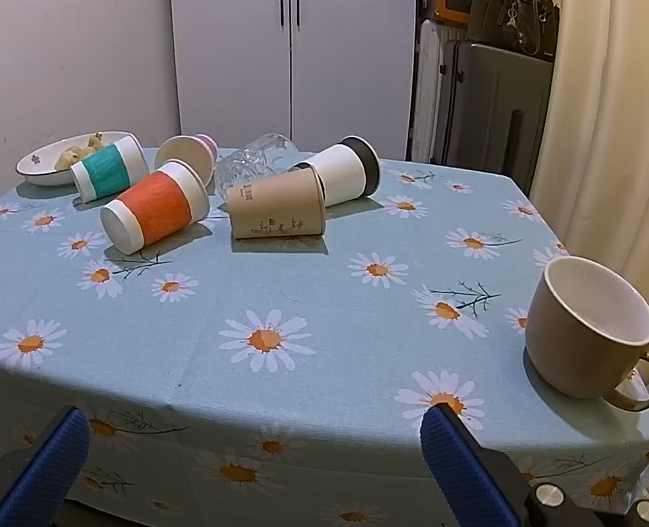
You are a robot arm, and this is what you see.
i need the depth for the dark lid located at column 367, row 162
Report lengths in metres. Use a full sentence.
Seen from the camera, the dark lid located at column 367, row 162 lies at a depth of 0.462 metres.
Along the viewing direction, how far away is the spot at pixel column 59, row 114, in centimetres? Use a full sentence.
Measured from the camera, the spot at pixel column 59, row 114 is 92.9 centimetres away.
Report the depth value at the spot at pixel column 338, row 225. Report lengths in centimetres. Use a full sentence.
The distance between the lens and the spot at pixel column 338, row 225 is 44.2 centimetres.
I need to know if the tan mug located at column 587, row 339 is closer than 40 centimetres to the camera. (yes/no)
yes
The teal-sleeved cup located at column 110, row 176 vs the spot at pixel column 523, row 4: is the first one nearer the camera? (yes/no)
yes
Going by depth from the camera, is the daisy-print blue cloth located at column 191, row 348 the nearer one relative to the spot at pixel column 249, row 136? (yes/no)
yes
